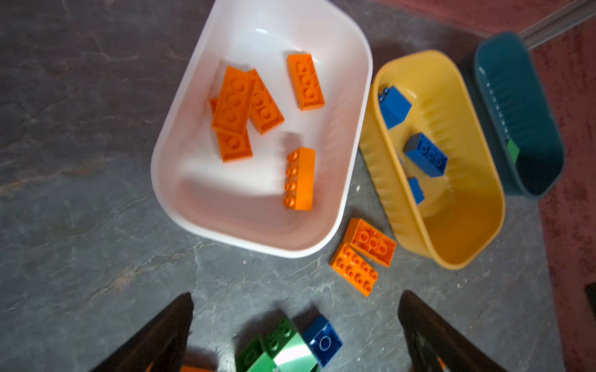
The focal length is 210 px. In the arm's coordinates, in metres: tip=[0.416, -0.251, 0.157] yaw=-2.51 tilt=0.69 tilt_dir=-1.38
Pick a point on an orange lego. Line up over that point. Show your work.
Orange lego: at (301, 66)
Where the gripper would land: (248, 254)
Gap right in the image ≈ 0.056 m
Gap up in the image ≈ 0.212 m
Image right, in the arm's axes = (cos(yaw), sin(yaw)) = (cos(-2.51), sin(-2.51)) = (-0.807, -0.590)
Image up, in the arm's axes = (-sin(yaw), cos(yaw)) = (0.590, -0.807)
Move = gap right × image right + gap up × image up = 0.056 × (-0.807, -0.590) + 0.212 × (0.590, -0.807) = (0.080, -0.204) m
Target = tip + move = (0.416, -0.251) + (0.080, -0.204) = (0.496, -0.455) m
Length of the move = √(0.080² + (-0.204)²) = 0.219 m
Lined up to begin with (within 0.02 m)? 0.219 ≥ 0.02, so no
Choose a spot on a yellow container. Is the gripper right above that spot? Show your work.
Yellow container: at (445, 229)
Where the gripper would land: (248, 254)
Gap right in the image ≈ 0.294 m
Gap up in the image ≈ 0.020 m
Image right, in the arm's axes = (cos(yaw), sin(yaw)) = (cos(-2.51), sin(-2.51)) = (-0.807, -0.590)
Image up, in the arm's axes = (-sin(yaw), cos(yaw)) = (0.590, -0.807)
Move = gap right × image right + gap up × image up = 0.294 × (-0.807, -0.590) + 0.020 × (0.590, -0.807) = (-0.225, -0.190) m
Target = tip + move = (0.416, -0.251) + (-0.225, -0.190) = (0.191, -0.441) m
Length of the move = √((-0.225)² + (-0.190)²) = 0.294 m
Lined up (within 0.02 m)? 0.294 ≥ 0.02, so no
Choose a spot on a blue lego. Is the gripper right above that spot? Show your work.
Blue lego: at (421, 150)
Where the gripper would land: (248, 254)
Gap right in the image ≈ 0.237 m
Gap up in the image ≈ 0.127 m
Image right, in the arm's axes = (cos(yaw), sin(yaw)) = (cos(-2.51), sin(-2.51)) = (-0.807, -0.590)
Image up, in the arm's axes = (-sin(yaw), cos(yaw)) = (0.590, -0.807)
Move = gap right × image right + gap up × image up = 0.237 × (-0.807, -0.590) + 0.127 × (0.590, -0.807) = (-0.116, -0.242) m
Target = tip + move = (0.416, -0.251) + (-0.116, -0.242) = (0.300, -0.493) m
Length of the move = √((-0.116)² + (-0.242)²) = 0.268 m
Lined up (within 0.02 m)? 0.268 ≥ 0.02, so no
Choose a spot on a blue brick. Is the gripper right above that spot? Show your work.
Blue brick: at (394, 105)
Where the gripper would land: (248, 254)
Gap right in the image ≈ 0.181 m
Gap up in the image ≈ 0.176 m
Image right, in the arm's axes = (cos(yaw), sin(yaw)) = (cos(-2.51), sin(-2.51)) = (-0.807, -0.590)
Image up, in the arm's axes = (-sin(yaw), cos(yaw)) = (0.590, -0.807)
Move = gap right × image right + gap up × image up = 0.181 × (-0.807, -0.590) + 0.176 × (0.590, -0.807) = (-0.042, -0.249) m
Target = tip + move = (0.416, -0.251) + (-0.042, -0.249) = (0.374, -0.500) m
Length of the move = √((-0.042)² + (-0.249)²) = 0.253 m
Lined up (within 0.02 m)? 0.253 ≥ 0.02, so no
